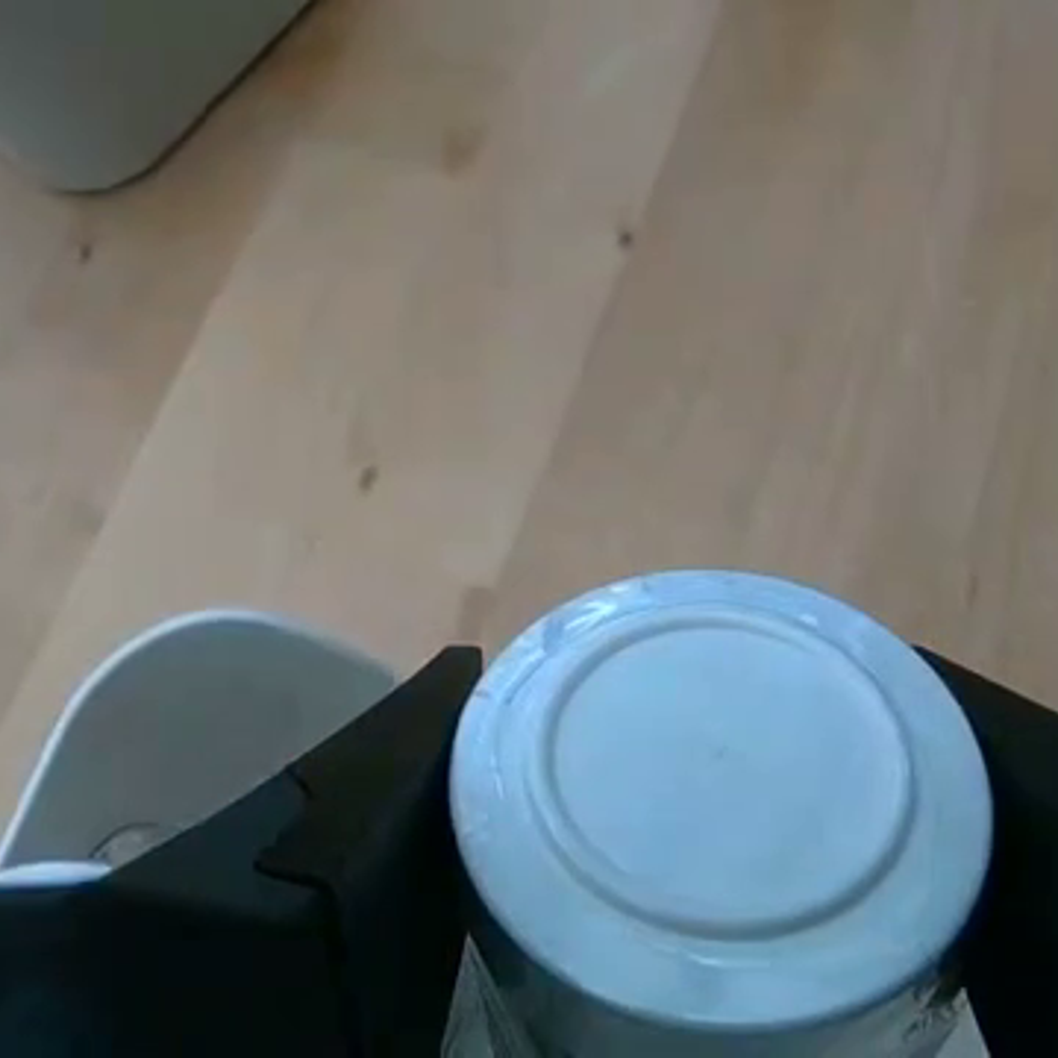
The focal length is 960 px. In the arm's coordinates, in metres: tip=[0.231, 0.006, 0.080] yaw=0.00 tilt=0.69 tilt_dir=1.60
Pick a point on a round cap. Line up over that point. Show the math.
Round cap: pixel (718, 771)
Spot straight below the gripper: (677, 705)
Gap right in the picture ≈ 0.001 m
Gap up in the picture ≈ -0.011 m
Picture right, in the arm's axes = (cos(yaw), sin(yaw)) = (cos(0.00), sin(0.00)) = (1.000, 0.000)
Picture up, in the arm's axes = (-sin(yaw), cos(yaw)) = (0.000, 1.000)
Move = gap right × picture right + gap up × picture up = 0.001 × (1.000, 0.000) + (-0.011) × (0.000, 1.000) = (0.001, -0.011) m
Goal = tip + move = (0.231, 0.006) + (0.001, -0.011) = (0.232, -0.005) m
Distance to move = √(0.001² + (-0.011)²) = 0.011 m
Lined up before moving (within 0.02 m)? 0.011 < 0.02, so yes
